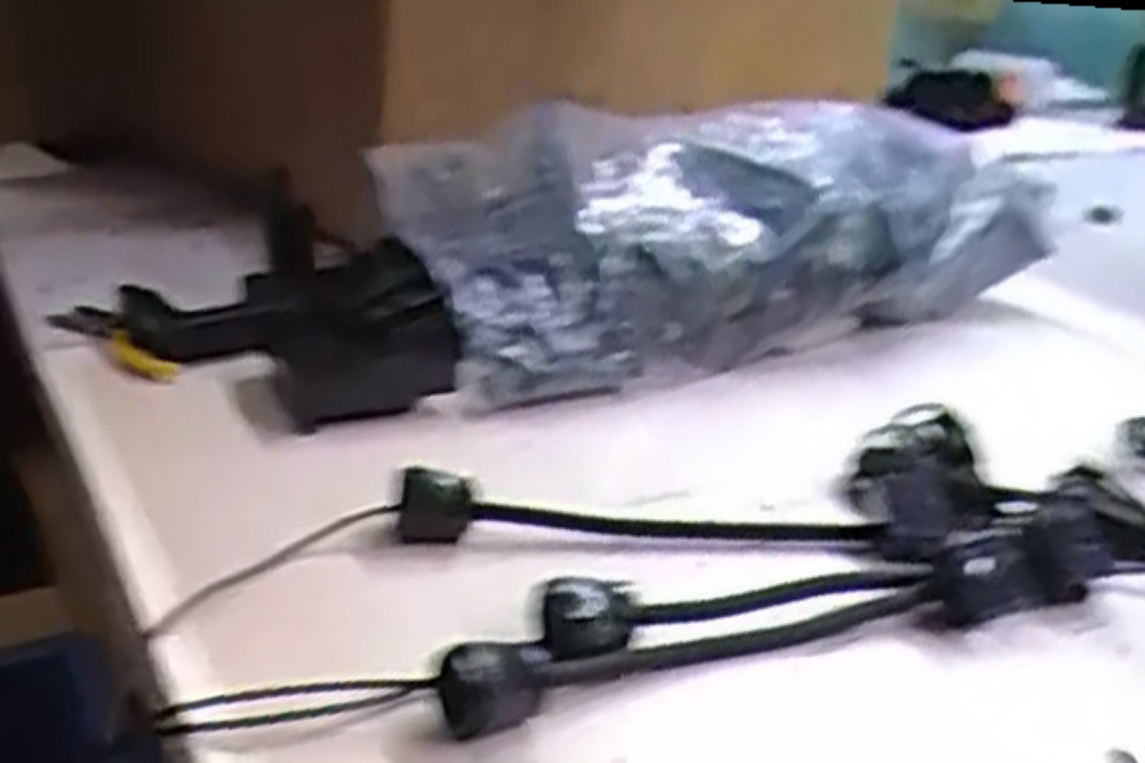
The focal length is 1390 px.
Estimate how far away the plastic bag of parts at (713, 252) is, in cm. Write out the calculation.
Edges: (430, 278), (1051, 183)
Physical span ≈ 35.5 cm
Span in the image = √((1051 - 430)² + (278 - 183)²) = 628 px
Depth = focal length × physical span / span in the image = 1390 × 35.5 / 628 = 78.6 cm
